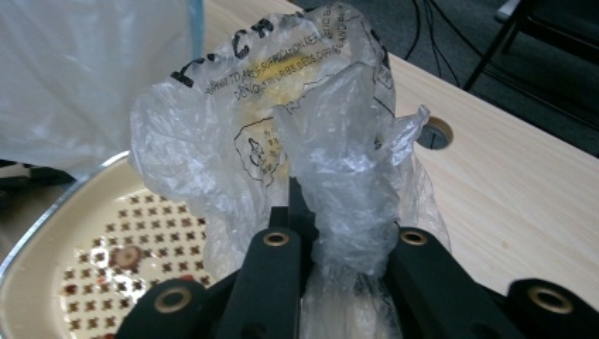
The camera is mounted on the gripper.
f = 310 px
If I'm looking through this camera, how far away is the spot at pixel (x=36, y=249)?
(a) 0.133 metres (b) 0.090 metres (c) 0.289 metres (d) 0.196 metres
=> d
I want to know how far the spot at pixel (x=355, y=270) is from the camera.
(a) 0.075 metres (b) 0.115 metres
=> a
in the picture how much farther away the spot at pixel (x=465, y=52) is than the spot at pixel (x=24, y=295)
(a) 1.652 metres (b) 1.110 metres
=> b
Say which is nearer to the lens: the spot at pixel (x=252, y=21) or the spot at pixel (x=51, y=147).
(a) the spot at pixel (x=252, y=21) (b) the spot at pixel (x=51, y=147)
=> b
